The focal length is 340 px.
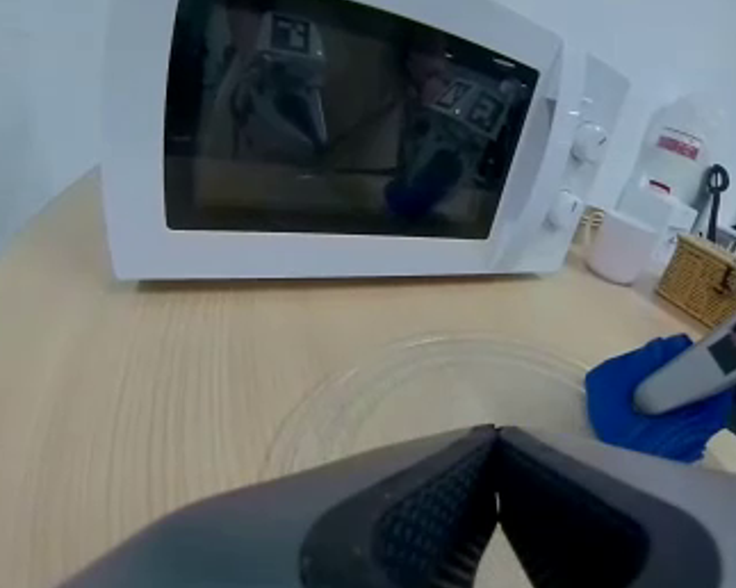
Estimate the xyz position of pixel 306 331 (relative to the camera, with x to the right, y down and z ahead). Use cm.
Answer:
(-4.5, 2.7, 26.4)

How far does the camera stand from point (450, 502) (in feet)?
0.260

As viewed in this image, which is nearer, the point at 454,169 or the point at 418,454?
the point at 418,454

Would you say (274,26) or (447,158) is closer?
(274,26)

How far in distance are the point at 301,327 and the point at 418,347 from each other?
87mm

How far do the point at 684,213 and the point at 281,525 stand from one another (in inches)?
71.15

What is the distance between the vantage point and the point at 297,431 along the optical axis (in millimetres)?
191

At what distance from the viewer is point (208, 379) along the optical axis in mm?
215

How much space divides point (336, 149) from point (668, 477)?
0.260 metres

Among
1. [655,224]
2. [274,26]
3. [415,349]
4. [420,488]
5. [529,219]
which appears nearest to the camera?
[420,488]

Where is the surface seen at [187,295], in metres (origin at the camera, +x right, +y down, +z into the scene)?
(-0.144, 0.003, 0.283)

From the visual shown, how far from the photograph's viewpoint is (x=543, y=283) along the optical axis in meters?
0.380

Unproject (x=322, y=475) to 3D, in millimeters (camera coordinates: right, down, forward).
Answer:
(-13, 43, 84)

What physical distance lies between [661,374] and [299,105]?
0.289 m

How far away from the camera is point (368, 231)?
290 mm

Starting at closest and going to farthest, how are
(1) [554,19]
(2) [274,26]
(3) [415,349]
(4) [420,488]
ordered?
1. (4) [420,488]
2. (2) [274,26]
3. (3) [415,349]
4. (1) [554,19]

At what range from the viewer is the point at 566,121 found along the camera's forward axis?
244 mm

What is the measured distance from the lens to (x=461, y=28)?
20.3 centimetres

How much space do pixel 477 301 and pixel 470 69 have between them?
0.212 metres

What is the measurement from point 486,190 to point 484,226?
0.038 metres

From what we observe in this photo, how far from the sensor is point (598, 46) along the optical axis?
860 mm

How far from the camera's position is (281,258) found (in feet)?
0.926

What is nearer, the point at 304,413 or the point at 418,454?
the point at 418,454
